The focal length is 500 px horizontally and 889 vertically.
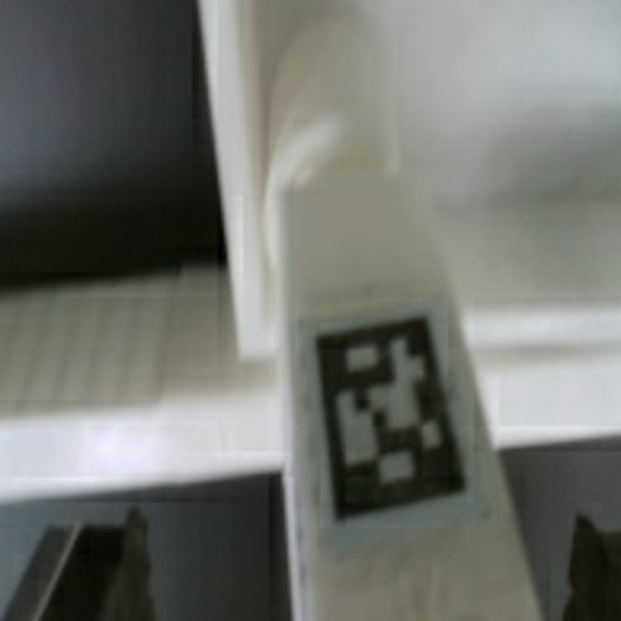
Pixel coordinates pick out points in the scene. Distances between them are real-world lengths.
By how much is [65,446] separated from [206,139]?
0.221 ft

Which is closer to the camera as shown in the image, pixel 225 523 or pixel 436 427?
pixel 436 427

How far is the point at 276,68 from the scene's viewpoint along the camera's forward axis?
0.132m

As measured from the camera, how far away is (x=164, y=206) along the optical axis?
15.5cm

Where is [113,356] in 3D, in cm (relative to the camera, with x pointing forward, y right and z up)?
(15.7, -6.0, -0.8)

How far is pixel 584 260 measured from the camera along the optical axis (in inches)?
5.62

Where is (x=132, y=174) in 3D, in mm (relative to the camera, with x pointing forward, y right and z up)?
(150, -52, 23)

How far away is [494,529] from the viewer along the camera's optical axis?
2.98 inches

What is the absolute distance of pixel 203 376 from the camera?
151 mm

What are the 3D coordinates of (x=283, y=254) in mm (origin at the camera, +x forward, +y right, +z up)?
(102, -6, 6)

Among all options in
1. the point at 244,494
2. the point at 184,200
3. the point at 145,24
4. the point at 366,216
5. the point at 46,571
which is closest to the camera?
the point at 46,571

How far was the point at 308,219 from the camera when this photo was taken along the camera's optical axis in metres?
0.105

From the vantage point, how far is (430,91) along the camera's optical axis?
0.135 meters

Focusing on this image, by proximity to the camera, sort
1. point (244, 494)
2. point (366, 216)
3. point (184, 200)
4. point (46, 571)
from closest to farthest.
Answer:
point (46, 571) < point (366, 216) < point (184, 200) < point (244, 494)

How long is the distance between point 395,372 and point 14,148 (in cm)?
12.0

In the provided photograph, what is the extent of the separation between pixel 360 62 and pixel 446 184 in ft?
0.124

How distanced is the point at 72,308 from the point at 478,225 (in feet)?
0.427

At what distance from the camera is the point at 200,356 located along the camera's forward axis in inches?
6.04

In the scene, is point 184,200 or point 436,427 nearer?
point 436,427

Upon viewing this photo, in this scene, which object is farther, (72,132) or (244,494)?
(244,494)

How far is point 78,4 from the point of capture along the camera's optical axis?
128 mm

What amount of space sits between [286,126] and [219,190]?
0.127ft
